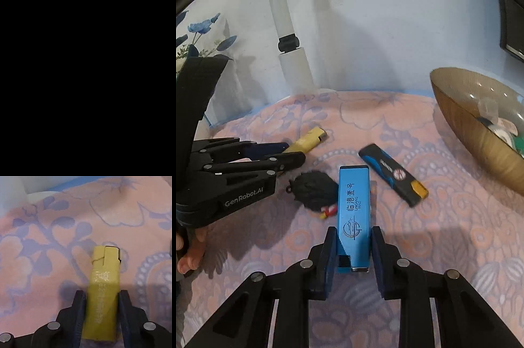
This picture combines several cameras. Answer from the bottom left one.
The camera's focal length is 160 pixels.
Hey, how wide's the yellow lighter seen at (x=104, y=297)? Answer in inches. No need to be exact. It measures about 1 inch.
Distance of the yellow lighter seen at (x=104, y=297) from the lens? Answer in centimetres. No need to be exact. Close to 12 centimetres.
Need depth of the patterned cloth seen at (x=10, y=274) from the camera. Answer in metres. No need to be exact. 0.13 metres.
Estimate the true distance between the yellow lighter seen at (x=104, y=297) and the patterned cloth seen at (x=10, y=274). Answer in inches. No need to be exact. It's about 3 inches.
